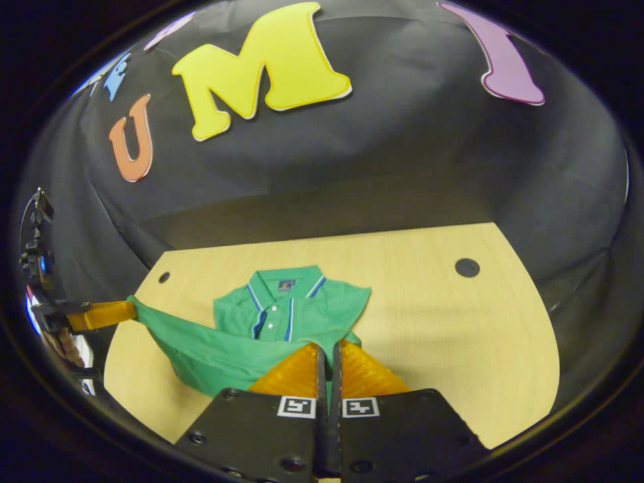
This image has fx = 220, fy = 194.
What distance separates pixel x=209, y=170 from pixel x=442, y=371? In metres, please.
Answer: roughly 0.616 metres
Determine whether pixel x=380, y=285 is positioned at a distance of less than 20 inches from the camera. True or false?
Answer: True
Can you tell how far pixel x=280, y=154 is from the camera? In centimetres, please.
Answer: The camera is 36.4 centimetres from pixel x=280, y=154.
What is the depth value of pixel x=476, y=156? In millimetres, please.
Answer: Looks like 292 millimetres.
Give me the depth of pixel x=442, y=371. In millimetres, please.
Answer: I'd estimate 220 millimetres.
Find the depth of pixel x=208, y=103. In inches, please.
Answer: 11.7 inches or so.
